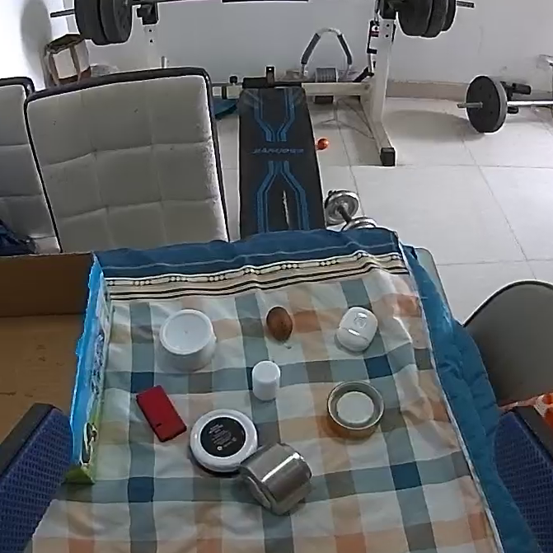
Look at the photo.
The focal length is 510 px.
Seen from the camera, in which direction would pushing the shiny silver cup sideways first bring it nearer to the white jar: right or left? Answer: left
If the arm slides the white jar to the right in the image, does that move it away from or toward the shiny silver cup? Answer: toward
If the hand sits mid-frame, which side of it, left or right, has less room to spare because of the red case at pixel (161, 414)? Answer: left
